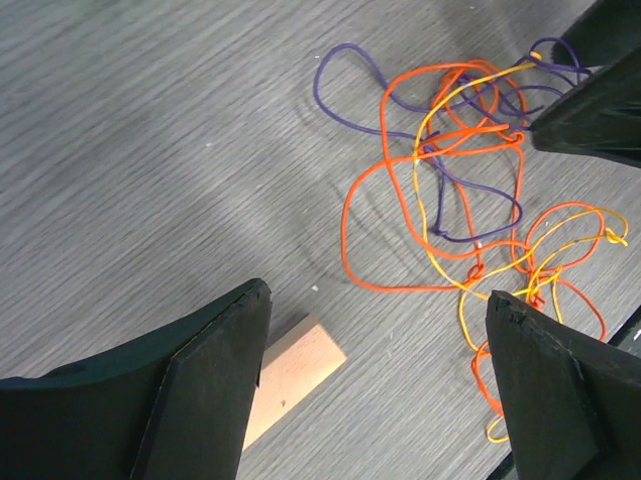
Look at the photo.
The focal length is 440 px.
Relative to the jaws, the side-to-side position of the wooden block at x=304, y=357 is 3 centimeters left.
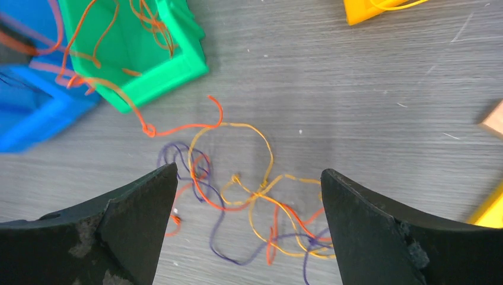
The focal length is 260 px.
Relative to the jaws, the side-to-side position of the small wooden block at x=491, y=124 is 19 centimeters right.
